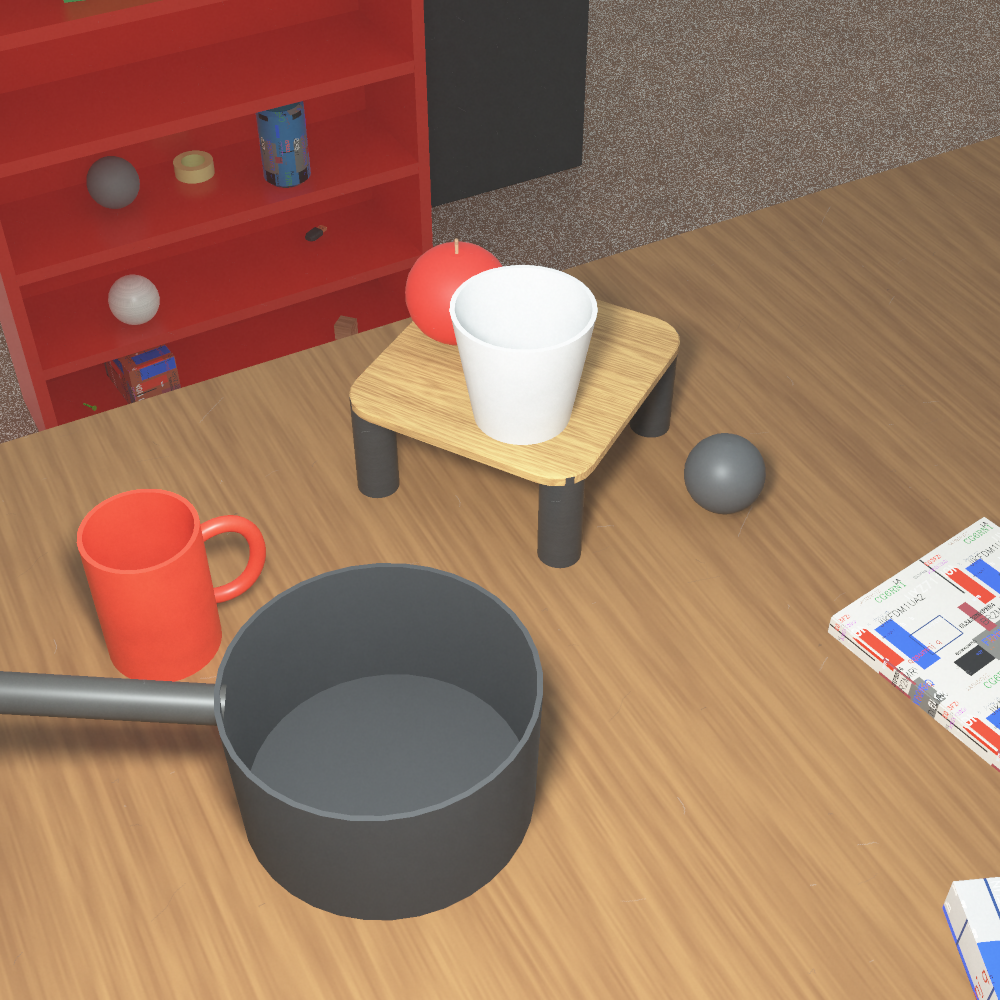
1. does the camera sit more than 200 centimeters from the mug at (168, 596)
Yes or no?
no
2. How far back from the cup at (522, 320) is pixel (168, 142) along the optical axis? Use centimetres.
101.9
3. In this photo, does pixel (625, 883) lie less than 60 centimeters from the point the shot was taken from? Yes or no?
no
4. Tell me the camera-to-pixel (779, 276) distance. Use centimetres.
116.6
